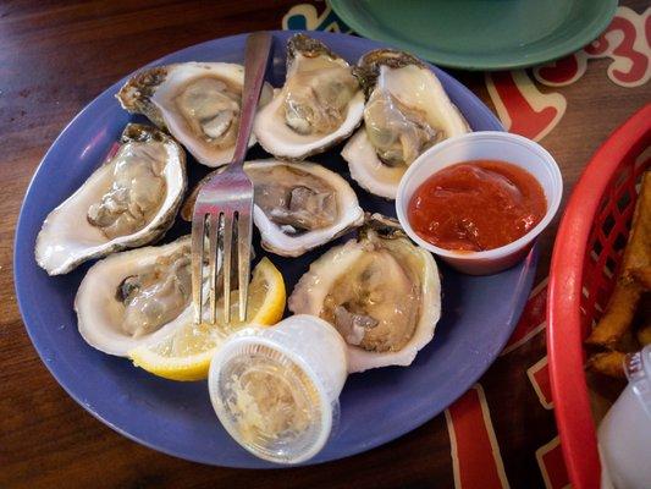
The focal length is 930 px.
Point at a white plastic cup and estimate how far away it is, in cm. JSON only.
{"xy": [484, 152], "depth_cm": 43.4}
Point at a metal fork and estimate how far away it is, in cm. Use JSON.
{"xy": [229, 203], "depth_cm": 43.7}
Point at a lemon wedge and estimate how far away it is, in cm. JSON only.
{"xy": [208, 336], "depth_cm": 41.0}
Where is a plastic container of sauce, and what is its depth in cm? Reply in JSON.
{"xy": [480, 199], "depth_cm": 41.8}
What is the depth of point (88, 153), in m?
0.48
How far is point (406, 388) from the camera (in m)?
0.40
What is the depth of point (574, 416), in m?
0.35
